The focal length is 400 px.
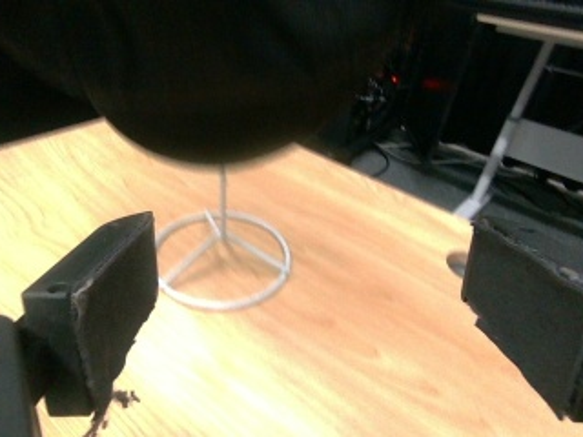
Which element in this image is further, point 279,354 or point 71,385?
point 279,354

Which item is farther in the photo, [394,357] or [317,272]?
[317,272]

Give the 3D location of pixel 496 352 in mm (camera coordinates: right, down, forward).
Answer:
(169, 111, 335)

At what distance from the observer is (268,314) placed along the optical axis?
33.6 centimetres

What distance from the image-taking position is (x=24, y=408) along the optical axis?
0.045m

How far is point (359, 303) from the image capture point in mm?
360

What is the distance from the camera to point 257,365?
0.295m

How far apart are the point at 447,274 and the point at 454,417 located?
0.157 metres

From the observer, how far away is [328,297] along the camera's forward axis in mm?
361

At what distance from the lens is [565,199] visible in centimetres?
185.2

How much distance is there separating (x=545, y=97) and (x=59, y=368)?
1.914m

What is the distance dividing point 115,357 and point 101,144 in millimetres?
543

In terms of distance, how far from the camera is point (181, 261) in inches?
14.73

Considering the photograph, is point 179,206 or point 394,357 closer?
point 394,357

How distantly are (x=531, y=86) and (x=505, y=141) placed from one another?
0.212 m

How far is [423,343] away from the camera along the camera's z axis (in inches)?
13.12

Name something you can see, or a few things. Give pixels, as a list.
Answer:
- hat (195, 73)

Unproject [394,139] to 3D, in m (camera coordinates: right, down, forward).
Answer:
(0.560, -0.434, 2.197)
